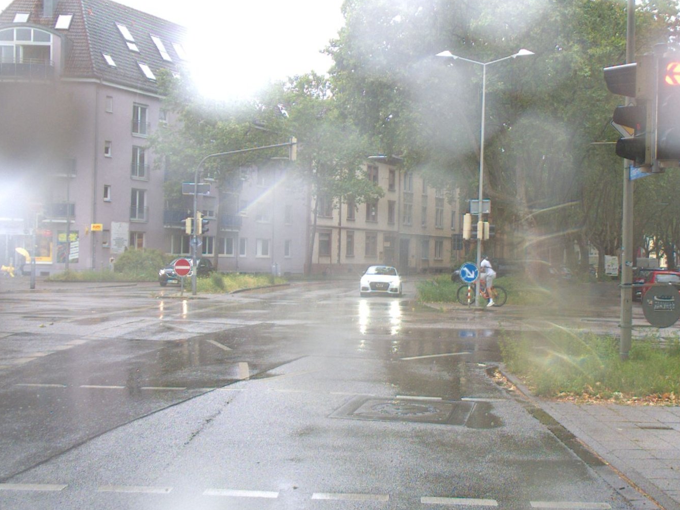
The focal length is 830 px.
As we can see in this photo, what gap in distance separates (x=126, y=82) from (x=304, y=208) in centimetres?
2187

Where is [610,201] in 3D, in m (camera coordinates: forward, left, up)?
(7.24, -2.39, 0.46)

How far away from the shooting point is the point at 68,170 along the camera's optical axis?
5316cm

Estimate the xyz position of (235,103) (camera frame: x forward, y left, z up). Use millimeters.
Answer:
(56142, 7018, 9703)

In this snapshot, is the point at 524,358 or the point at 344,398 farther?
the point at 524,358

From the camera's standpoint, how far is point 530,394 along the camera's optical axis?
9291 millimetres

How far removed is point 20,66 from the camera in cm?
5255

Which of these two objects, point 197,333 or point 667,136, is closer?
point 667,136

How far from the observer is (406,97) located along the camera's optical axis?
112 ft

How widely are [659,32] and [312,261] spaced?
6693 centimetres

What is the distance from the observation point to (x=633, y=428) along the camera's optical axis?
7.33m

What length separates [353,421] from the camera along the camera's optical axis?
25.2ft

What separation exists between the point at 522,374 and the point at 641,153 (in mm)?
4030

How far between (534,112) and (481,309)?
1095 cm

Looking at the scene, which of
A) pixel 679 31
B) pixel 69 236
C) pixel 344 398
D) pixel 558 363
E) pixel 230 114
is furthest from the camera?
pixel 230 114

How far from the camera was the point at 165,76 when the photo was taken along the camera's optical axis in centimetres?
5570

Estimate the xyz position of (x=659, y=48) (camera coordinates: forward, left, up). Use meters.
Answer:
(6.96, -2.73, 1.68)

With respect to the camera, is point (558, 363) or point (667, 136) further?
point (558, 363)

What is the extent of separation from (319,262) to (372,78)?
4182cm

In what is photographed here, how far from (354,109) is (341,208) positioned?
142 ft

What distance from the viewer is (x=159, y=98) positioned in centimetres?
5766

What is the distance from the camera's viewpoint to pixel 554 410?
27.6 feet

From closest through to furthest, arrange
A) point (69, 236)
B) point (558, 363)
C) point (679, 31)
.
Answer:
point (679, 31)
point (558, 363)
point (69, 236)
